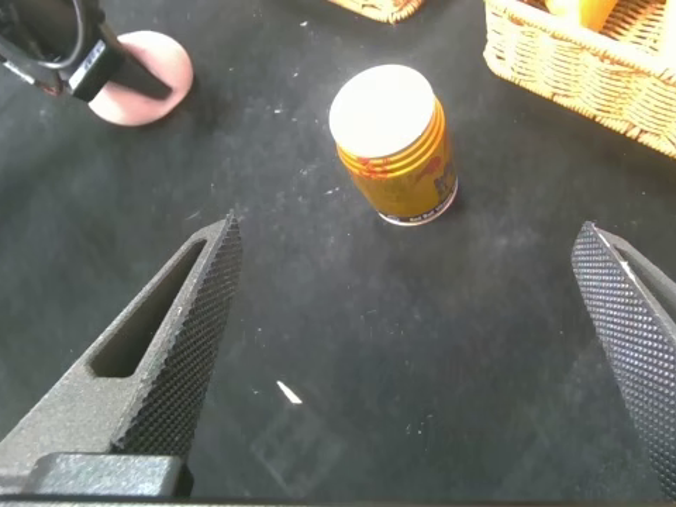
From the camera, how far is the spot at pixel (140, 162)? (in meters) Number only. 0.438
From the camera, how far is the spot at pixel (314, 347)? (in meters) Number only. 0.317
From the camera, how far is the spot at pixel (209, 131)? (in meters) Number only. 0.421
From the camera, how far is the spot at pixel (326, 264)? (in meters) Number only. 0.335
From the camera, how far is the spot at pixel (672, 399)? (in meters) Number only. 0.078
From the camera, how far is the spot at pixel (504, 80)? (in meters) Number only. 0.331
